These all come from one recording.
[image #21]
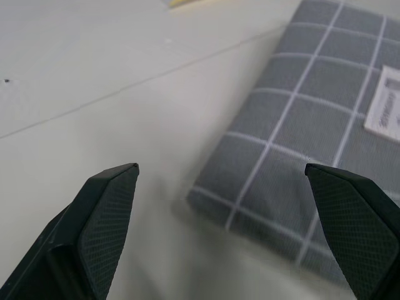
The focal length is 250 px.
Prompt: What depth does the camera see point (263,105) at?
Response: 15.6 cm, roughly.

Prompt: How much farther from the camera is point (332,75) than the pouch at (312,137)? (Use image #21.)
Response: Close to 2.6 cm.

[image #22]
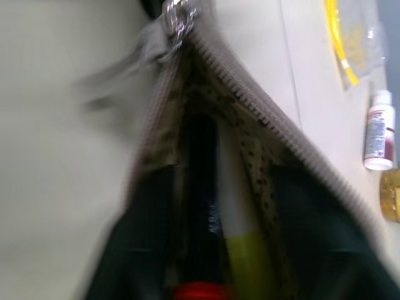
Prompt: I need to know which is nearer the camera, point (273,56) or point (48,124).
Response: Pretty sure it's point (48,124).

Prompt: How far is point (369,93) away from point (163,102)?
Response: roughly 49.1 cm

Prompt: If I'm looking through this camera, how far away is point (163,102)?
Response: Approximately 8.8 cm.

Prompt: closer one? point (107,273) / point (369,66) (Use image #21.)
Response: Pretty sure it's point (107,273).

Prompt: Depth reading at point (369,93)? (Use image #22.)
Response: Somewhere near 44.5 cm.

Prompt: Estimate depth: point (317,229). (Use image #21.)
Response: 10.7 cm from the camera.

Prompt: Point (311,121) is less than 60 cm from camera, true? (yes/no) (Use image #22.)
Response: yes

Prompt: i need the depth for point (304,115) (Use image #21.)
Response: It's about 14.6 cm away.

